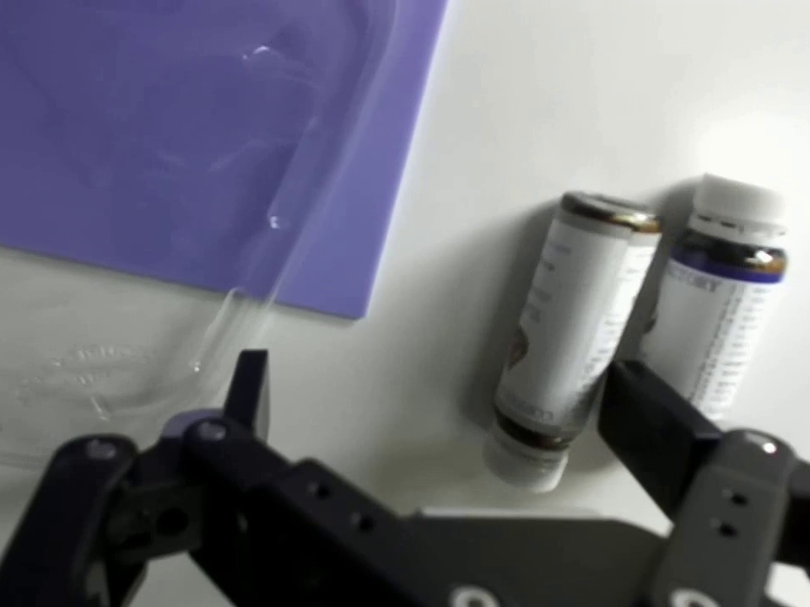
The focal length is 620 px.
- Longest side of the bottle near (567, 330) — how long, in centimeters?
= 7.7
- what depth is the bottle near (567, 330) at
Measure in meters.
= 0.148
